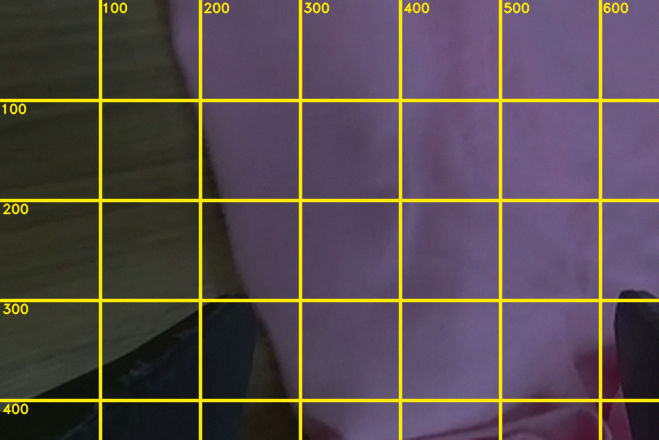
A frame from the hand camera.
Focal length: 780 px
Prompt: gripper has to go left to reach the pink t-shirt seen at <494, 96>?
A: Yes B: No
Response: B

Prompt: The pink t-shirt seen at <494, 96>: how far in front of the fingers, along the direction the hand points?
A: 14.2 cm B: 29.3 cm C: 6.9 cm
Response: C

